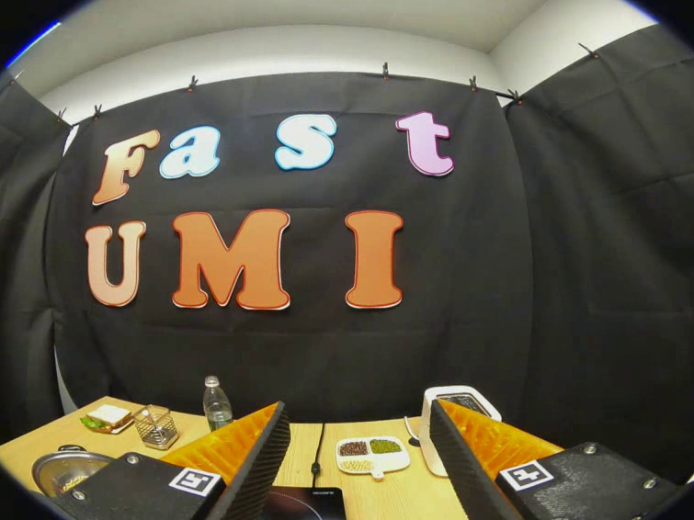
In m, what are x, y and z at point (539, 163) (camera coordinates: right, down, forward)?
(0.656, -0.393, 0.807)

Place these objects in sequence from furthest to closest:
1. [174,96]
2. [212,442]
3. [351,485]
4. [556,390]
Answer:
[174,96] > [556,390] > [351,485] > [212,442]

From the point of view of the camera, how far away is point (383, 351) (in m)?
0.773

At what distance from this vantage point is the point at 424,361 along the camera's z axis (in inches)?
30.62

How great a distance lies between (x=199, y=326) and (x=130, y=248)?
369 mm

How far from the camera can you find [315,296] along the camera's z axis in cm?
77.5

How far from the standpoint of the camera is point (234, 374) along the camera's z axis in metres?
0.733

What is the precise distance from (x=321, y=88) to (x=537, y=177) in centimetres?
82.0

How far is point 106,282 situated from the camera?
0.723 m

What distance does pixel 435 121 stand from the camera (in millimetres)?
878

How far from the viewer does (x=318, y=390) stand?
74.7 cm

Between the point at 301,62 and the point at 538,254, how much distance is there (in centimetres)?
131.2

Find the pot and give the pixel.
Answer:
(62,469)

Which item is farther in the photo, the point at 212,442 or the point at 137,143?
the point at 137,143

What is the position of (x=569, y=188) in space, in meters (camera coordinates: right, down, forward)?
(0.680, -0.263, 0.691)

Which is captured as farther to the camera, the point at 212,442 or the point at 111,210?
the point at 111,210

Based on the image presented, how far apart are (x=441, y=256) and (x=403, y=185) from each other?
26.2cm

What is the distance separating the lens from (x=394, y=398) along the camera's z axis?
758mm
